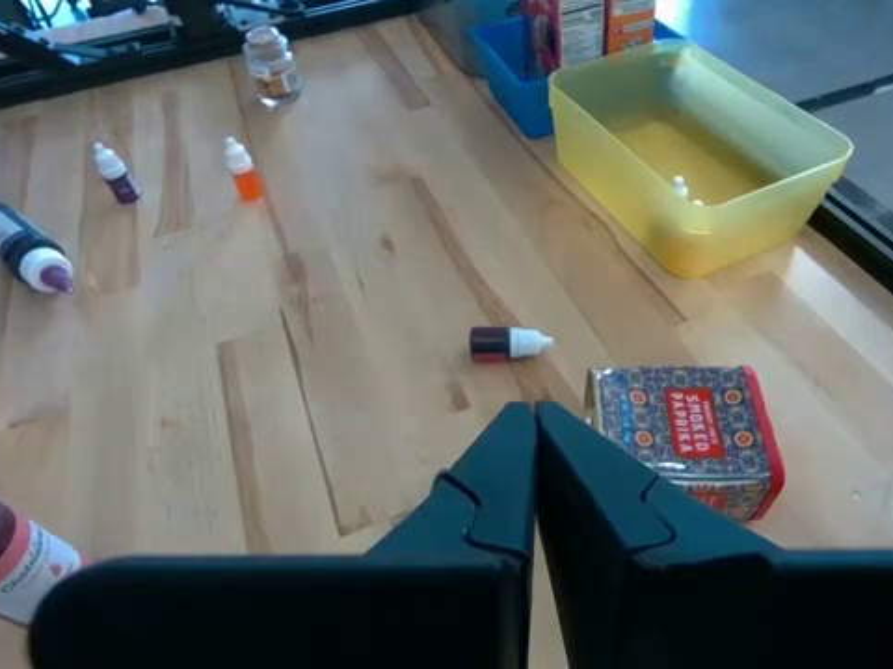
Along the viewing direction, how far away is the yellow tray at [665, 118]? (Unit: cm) 50.5 centimeters.
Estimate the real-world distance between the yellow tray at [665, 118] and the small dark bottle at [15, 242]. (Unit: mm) 495 millimeters.
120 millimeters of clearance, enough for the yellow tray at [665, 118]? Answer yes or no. No.
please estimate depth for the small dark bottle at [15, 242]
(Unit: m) 0.409 meters.
